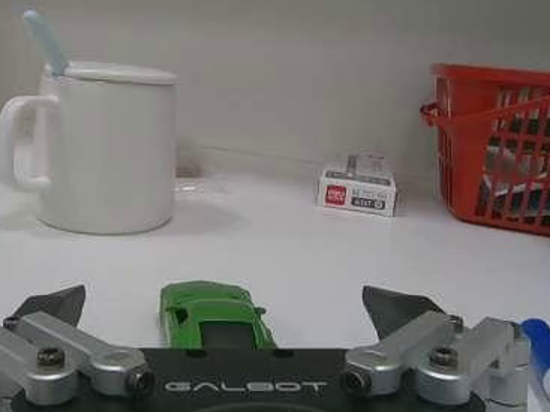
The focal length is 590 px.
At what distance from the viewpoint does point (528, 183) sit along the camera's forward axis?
0.444 metres

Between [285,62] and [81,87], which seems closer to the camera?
[81,87]

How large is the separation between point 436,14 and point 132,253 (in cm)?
41.4

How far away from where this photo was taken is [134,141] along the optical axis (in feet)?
1.098

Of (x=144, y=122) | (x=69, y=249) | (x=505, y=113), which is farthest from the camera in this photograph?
(x=505, y=113)

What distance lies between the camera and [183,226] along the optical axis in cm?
37.6

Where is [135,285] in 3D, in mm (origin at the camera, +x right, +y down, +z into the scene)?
(-67, 38, 279)

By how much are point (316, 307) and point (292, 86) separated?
38.8cm

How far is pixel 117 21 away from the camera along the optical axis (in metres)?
0.655

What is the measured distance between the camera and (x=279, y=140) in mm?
647

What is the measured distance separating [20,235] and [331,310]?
7.01 inches

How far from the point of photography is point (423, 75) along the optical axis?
0.601 meters

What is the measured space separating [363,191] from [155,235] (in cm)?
17.9

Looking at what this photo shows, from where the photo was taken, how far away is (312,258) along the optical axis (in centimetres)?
34.9

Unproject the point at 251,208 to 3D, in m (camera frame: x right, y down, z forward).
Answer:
(-0.019, 0.002, 0.437)

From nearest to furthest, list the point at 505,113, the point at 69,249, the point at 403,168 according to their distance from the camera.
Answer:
the point at 69,249, the point at 505,113, the point at 403,168

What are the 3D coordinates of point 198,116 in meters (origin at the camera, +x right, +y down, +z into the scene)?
(-0.087, -0.103, 0.660)

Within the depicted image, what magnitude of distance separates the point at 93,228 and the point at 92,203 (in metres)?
0.016

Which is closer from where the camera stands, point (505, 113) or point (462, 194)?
point (505, 113)

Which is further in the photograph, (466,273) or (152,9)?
(152,9)

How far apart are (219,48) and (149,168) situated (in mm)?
328

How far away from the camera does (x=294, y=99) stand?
24.91 inches

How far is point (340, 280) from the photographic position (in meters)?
0.320
